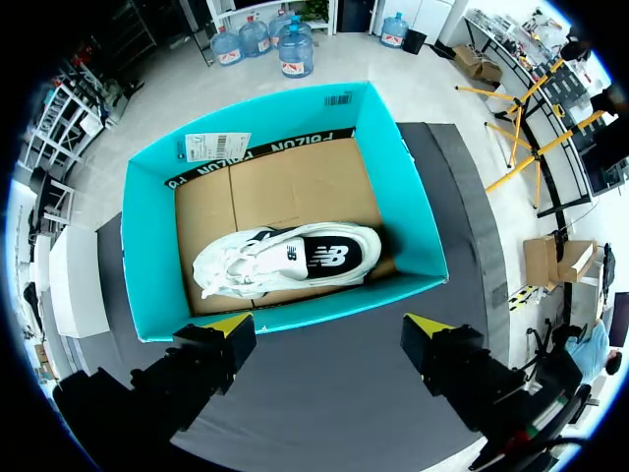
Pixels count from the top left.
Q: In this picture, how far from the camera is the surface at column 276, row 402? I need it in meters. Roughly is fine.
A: Approximately 0.31 m
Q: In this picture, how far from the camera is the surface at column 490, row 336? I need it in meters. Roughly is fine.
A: Approximately 0.34 m
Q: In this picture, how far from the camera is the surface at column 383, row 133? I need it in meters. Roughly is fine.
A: Approximately 0.25 m
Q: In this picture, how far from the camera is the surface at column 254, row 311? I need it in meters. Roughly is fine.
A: Approximately 0.30 m
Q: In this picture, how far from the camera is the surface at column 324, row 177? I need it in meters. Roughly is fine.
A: Approximately 0.36 m
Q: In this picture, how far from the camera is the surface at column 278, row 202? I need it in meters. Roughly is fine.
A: Approximately 0.35 m
